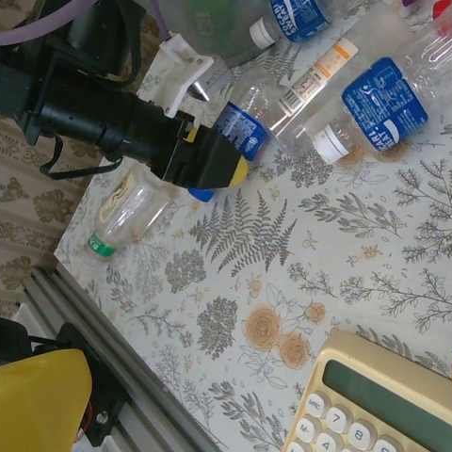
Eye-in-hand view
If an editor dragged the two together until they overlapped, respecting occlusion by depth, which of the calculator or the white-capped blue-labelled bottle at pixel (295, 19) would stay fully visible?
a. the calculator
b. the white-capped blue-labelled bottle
a
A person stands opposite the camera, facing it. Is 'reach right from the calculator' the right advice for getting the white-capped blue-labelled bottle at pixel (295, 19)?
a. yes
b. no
a
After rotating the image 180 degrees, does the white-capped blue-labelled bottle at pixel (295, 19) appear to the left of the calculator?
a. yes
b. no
b
